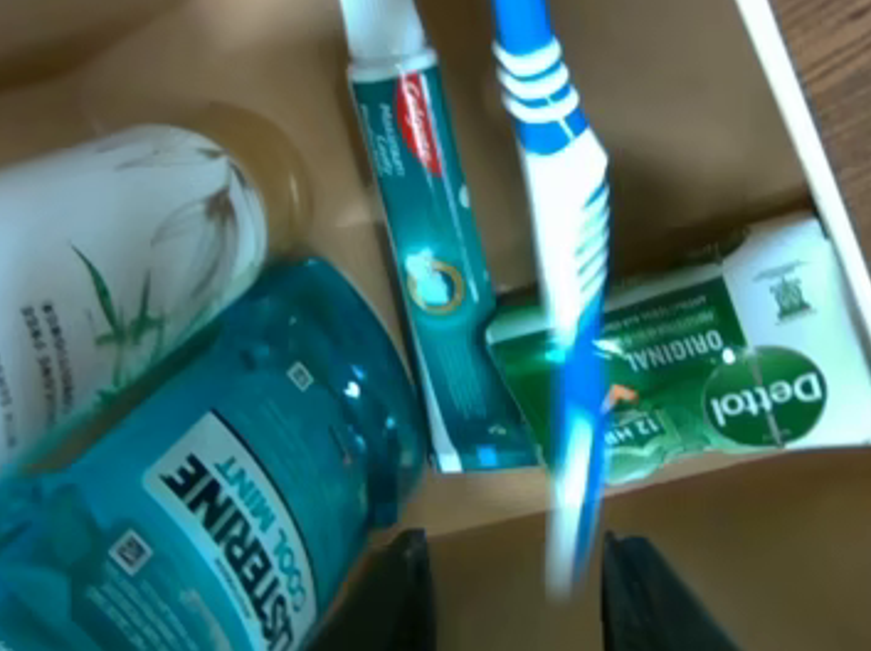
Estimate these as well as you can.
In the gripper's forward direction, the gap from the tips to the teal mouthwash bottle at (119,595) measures 3 cm.
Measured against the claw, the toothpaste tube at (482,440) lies left.
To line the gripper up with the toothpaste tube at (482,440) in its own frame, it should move 2 cm to the left and 7 cm down.
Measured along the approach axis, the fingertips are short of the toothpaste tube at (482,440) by 11 cm.
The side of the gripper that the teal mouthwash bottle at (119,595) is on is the left.
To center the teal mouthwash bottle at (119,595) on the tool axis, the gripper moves 7 cm to the left and 3 cm down.
